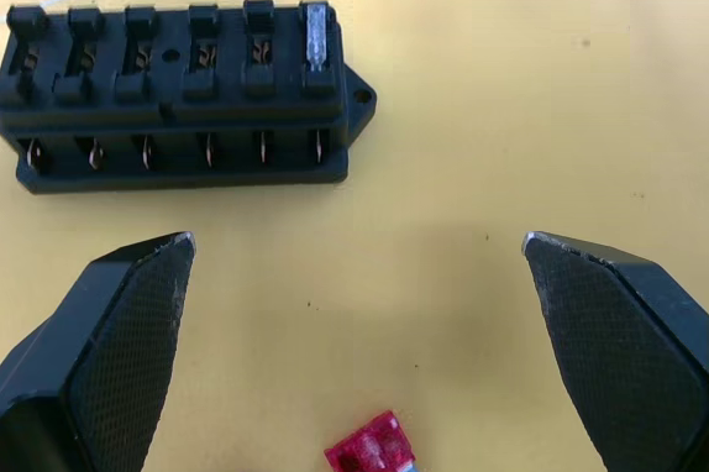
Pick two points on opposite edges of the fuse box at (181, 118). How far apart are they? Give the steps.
Actual span ≈ 4.7 cm
Edge pixels: (177, 10), (184, 187)
Apparent span = √((184 − 177)² + (187 − 10)²) = 177 px
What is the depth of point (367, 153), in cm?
14.0
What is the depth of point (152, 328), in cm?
7.9
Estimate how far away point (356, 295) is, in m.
0.120
